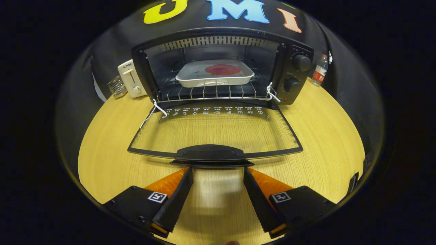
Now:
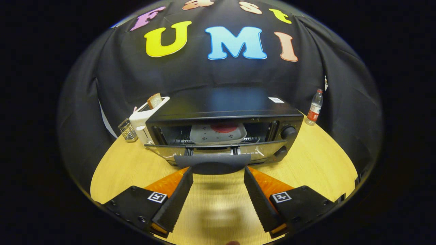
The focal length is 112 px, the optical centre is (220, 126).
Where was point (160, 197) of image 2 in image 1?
on the gripper
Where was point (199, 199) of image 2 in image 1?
hidden
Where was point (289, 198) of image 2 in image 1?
on the gripper
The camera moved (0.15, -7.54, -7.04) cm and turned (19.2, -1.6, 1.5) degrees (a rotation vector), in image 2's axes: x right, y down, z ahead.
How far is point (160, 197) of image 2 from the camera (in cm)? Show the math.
In image 1: it moves with the camera, so can't triangulate
Depth ≈ 6.2 cm
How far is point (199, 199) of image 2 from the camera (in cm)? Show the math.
In image 1: hidden, so can't triangulate
Depth ≈ 20.3 cm
